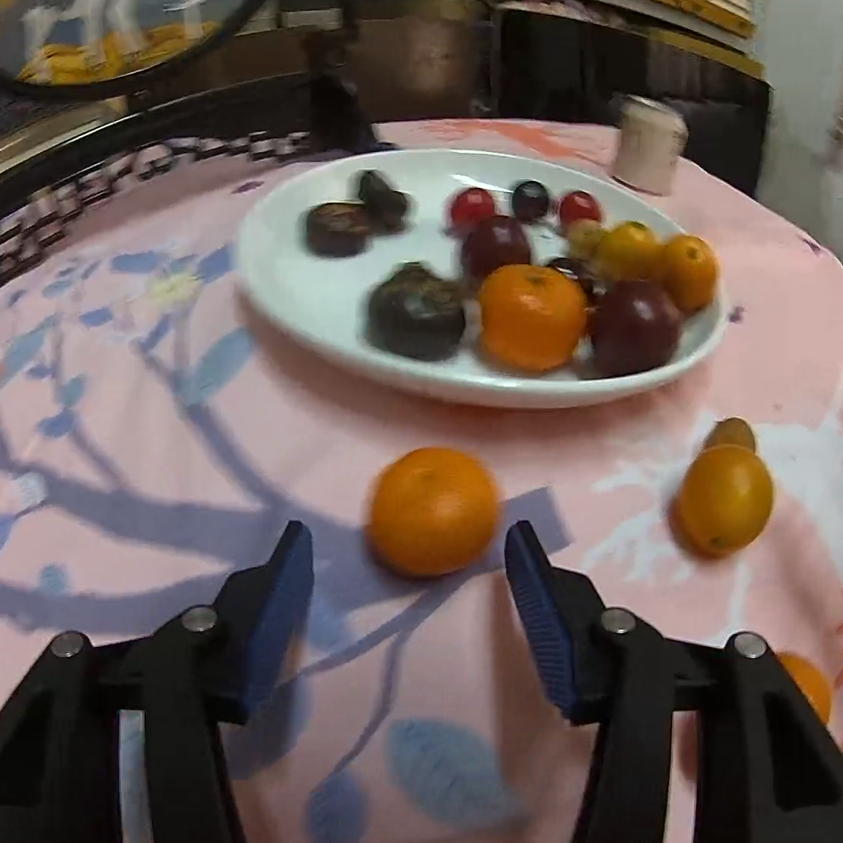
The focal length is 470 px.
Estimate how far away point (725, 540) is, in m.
0.12
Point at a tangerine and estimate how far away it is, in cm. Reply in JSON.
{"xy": [434, 509], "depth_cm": 11.7}
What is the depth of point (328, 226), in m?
0.23
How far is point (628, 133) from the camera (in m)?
0.35
